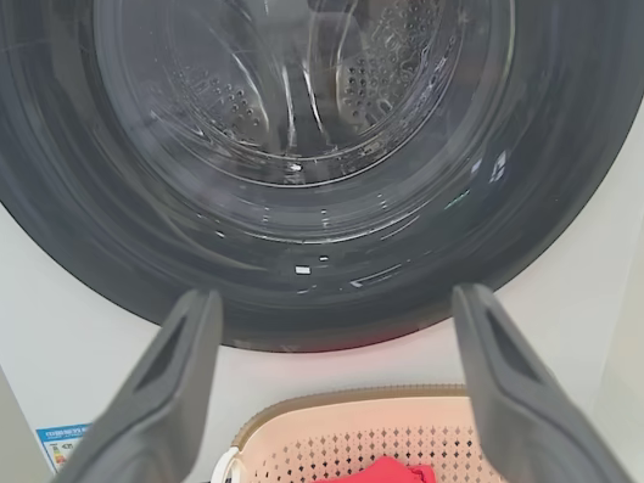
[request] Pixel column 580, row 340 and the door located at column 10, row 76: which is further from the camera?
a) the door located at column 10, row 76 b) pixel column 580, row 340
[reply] b)
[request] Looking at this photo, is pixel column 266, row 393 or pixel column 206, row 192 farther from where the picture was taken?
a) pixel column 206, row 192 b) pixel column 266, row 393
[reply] b)
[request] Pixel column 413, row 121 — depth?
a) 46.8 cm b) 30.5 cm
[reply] a)
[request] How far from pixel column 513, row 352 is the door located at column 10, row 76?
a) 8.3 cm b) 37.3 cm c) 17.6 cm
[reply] b)
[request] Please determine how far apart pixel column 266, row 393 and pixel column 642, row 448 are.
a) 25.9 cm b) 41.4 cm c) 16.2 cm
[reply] b)
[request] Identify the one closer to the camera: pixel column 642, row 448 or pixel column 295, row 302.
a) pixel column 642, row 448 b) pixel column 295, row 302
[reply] b)
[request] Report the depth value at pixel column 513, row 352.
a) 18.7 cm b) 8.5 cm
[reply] b)
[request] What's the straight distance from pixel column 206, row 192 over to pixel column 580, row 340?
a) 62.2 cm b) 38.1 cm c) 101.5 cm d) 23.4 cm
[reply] b)
